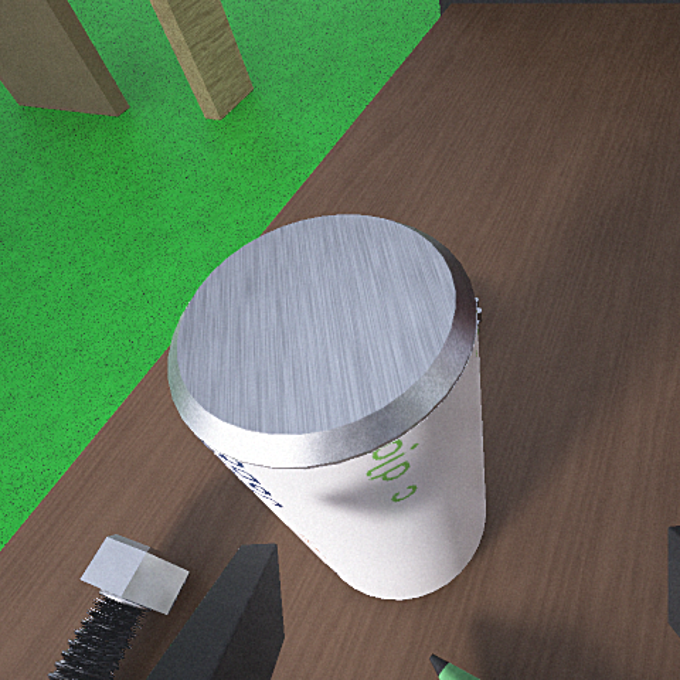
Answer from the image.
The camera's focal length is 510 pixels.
In which lateral direction, left or right, does the can sit relative to the gripper?
=> Left.
Ignoring left-right and up-down, how far ahead of the fingers along the tool axis is point (473,383)?
=> Roughly 1.9 centimeters ahead of the tips.
The gripper should point straight at point (454,271). How far must it move in each in-plane direction?
=> 0.2 centimeters to the left and 5.6 centimeters up.
How far forward must the end effector still travel before its fingertips draw even with point (454,271)?
=> 2.1 centimeters forward.
Determine the lateral and vertical displacement of the end effector required to align it with point (473,383) in the tool frame.
=> Shift 0.2 centimeters to the right and 3.3 centimeters up.
